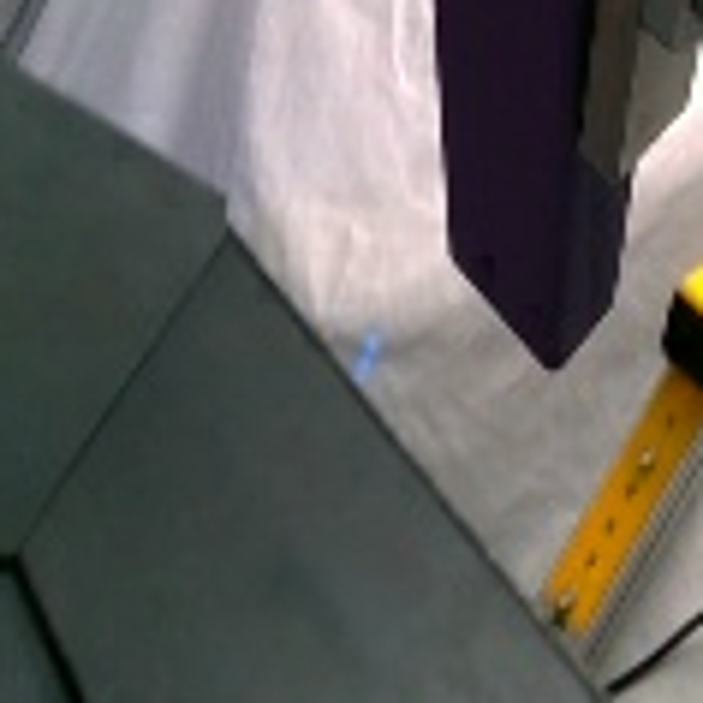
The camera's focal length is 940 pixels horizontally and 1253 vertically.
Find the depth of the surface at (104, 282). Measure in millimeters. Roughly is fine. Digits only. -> 592
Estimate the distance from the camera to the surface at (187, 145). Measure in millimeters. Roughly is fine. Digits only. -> 828
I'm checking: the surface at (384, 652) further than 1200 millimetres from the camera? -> no
